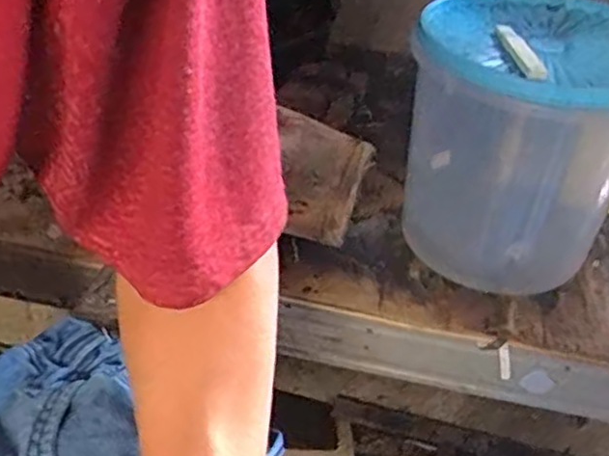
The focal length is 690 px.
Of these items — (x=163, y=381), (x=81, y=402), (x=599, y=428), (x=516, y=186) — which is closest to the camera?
(x=163, y=381)

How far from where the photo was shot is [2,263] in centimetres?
62.0

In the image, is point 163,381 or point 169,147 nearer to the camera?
point 169,147

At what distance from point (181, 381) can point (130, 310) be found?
1.85 inches

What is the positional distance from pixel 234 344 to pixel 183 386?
0.029 m

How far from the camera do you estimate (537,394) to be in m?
0.571

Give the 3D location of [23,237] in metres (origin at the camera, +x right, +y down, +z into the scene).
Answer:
(-0.234, 0.009, 0.599)

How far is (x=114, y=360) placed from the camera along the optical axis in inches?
16.27

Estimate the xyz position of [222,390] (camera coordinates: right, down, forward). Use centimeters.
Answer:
(-3.7, 7.4, 31.5)

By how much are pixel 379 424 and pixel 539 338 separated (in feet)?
2.798

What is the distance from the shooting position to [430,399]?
1.353m

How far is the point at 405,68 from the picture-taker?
94.9 cm

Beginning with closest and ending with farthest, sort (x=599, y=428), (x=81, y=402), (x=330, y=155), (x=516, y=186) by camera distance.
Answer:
(x=81, y=402)
(x=516, y=186)
(x=330, y=155)
(x=599, y=428)

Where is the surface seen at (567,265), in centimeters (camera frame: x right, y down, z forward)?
(22.9, 3.3, 59.1)

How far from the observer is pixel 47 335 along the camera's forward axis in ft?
1.430

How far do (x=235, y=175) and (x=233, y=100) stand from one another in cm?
3.4

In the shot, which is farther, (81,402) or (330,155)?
(330,155)

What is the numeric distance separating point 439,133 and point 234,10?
30.5 centimetres

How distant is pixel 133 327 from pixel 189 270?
2.37 inches

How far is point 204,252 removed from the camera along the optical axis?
299 millimetres

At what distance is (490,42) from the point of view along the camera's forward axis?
0.500 meters

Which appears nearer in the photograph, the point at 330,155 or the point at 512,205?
the point at 512,205

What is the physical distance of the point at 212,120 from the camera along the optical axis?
0.280m
